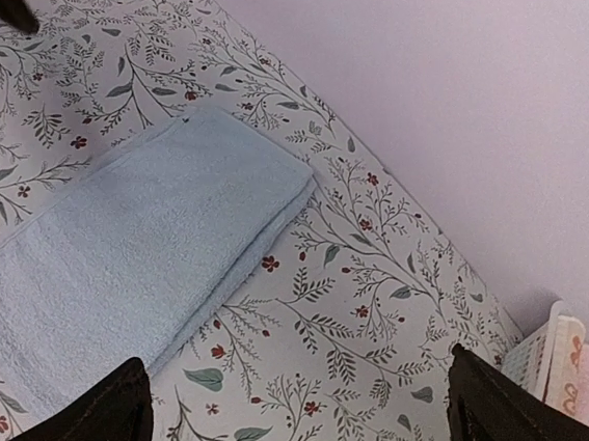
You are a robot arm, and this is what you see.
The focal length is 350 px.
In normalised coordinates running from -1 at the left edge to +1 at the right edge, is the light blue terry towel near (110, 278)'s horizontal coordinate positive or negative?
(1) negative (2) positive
1
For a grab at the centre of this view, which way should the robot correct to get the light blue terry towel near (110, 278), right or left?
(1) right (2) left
2
